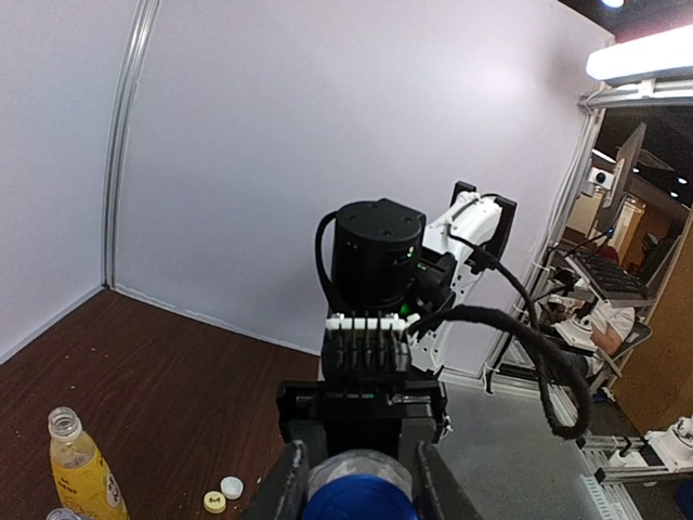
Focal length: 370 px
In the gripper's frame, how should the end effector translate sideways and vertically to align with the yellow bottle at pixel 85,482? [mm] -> 248 millimeters to the left, 182 millimeters down
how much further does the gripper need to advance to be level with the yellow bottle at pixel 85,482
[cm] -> Roughly 6.4 centimeters
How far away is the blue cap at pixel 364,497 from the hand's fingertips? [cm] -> Roughly 1.5 centimeters
